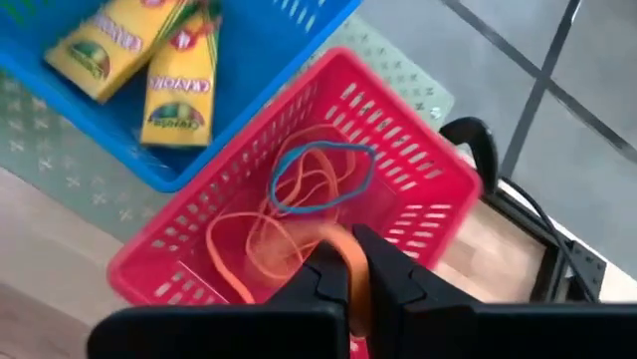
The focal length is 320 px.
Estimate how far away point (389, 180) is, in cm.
21.8
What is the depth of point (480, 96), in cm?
164.9
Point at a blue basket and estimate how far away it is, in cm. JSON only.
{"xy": [275, 30], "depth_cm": 21.7}
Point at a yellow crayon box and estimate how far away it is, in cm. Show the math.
Position in the image: (182, 69)
Edges: (175, 146), (185, 25)
Span in pixels = √((185 - 175)² + (146 - 25)²) = 121 px
True span ≈ 7.0 cm
Depth = focal length × true span / span in pixels = 320 × 7.0 / 121 = 18.5 cm
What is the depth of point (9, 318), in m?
0.258
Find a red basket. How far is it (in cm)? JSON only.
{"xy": [416, 200], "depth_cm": 21.1}
